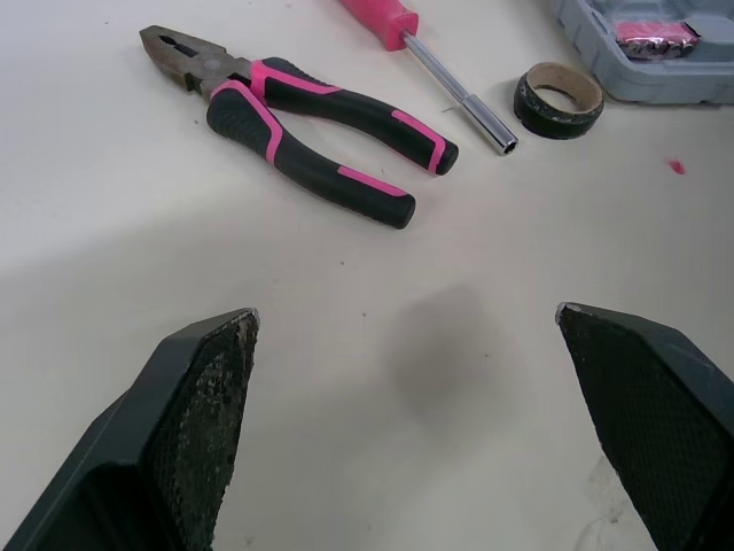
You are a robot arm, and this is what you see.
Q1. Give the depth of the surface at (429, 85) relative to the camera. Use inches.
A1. 7.8 inches

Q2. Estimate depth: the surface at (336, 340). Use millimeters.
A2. 132 millimeters

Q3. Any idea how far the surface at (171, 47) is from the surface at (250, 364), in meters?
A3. 0.147 meters

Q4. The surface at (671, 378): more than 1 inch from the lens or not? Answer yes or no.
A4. yes

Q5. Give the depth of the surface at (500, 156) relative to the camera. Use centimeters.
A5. 17.9 centimeters

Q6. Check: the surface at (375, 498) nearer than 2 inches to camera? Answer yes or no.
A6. no

